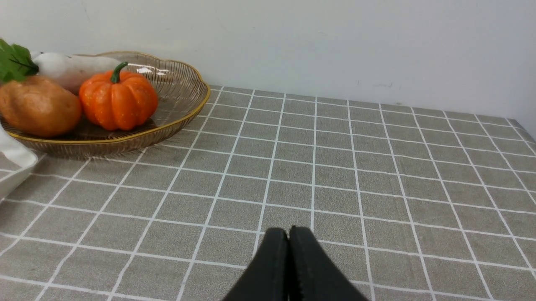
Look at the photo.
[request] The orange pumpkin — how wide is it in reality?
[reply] 8.0 centimeters
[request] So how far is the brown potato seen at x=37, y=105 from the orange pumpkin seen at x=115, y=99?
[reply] 7.4 centimeters
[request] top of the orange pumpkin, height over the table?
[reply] 5.8 centimeters
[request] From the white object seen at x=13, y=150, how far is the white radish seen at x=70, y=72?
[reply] 13.4 centimeters
